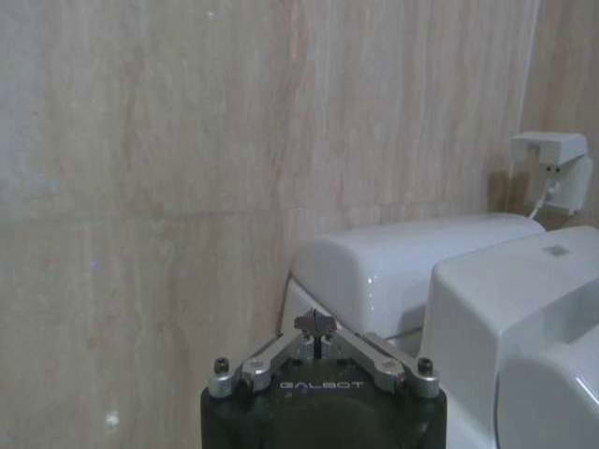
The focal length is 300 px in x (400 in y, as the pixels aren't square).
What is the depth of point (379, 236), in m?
0.375
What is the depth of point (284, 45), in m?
0.392
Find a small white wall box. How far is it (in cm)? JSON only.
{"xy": [562, 173], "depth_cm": 65.8}
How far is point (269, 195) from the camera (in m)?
0.412
